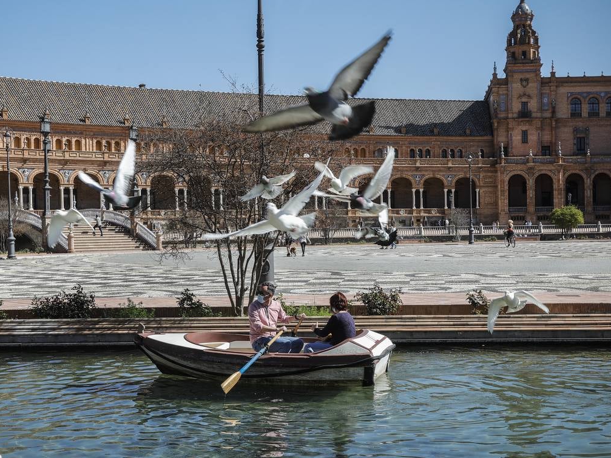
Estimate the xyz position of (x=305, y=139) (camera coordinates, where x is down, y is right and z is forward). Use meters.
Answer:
(-1.73, 0.00, 14.83)

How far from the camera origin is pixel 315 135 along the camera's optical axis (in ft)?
53.4

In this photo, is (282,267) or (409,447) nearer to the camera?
(409,447)

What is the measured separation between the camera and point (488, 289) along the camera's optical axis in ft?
66.5

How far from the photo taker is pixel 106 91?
248 feet

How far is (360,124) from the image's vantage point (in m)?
4.73

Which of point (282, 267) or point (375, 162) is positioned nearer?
point (282, 267)

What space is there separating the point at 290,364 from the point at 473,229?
54.0m

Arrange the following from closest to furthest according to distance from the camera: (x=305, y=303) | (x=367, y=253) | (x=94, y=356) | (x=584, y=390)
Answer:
(x=584, y=390), (x=94, y=356), (x=305, y=303), (x=367, y=253)

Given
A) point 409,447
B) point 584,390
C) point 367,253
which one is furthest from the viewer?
point 367,253

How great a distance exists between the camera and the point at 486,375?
1199 centimetres

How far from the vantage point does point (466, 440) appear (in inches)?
348

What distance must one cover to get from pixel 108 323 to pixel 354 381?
5.49 m

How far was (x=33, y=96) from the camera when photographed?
2760 inches

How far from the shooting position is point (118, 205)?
231 inches

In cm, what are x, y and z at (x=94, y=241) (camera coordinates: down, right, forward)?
(76, -1328, 4799)

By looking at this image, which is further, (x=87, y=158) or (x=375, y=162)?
(x=375, y=162)

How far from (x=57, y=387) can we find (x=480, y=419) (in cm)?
638

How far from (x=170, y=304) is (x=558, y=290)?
10000 millimetres

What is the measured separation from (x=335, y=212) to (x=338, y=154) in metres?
26.3

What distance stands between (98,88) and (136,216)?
2645cm

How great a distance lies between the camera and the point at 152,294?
20277mm

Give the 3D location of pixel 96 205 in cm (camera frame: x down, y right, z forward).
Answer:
(-209, -1890, 6914)
